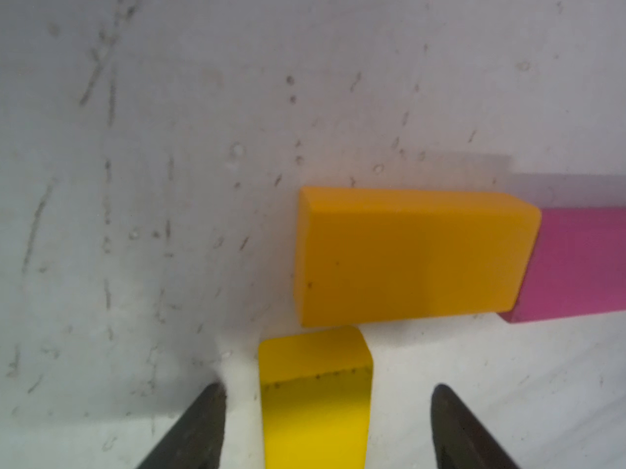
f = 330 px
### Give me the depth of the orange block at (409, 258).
I'd estimate 0.078 meters.

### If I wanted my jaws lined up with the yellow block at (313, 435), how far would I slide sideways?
About 0.005 meters to the left.

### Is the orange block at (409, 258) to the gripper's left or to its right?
The orange block at (409, 258)? right.

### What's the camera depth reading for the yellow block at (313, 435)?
Its depth is about 0.089 meters.

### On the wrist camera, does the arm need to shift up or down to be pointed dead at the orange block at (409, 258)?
Shift up.

